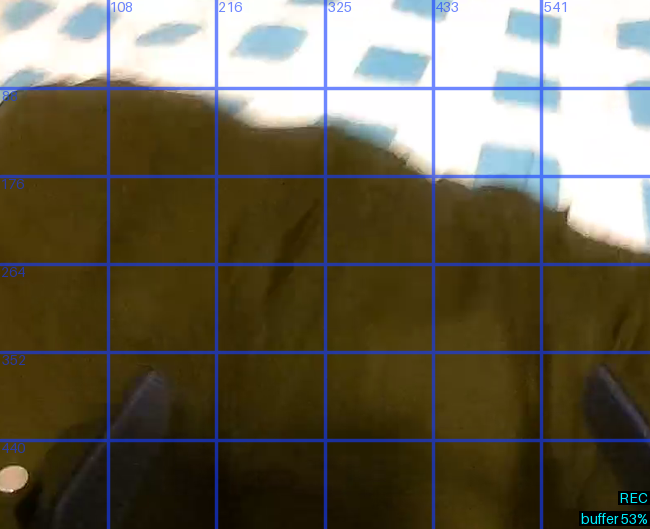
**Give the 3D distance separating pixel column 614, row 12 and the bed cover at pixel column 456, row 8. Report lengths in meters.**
0.167

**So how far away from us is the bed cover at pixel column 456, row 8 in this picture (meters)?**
0.442

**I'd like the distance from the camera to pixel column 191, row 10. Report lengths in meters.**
0.482

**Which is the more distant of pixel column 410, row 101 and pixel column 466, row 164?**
pixel column 410, row 101

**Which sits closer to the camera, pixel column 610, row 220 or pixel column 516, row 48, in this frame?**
pixel column 610, row 220

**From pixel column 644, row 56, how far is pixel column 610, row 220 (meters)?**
0.219

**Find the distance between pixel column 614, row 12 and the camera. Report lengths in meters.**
0.403

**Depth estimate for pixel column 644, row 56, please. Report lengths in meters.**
0.364

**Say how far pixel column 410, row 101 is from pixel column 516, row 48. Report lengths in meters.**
0.134

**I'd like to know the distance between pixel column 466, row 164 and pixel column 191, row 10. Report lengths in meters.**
0.358

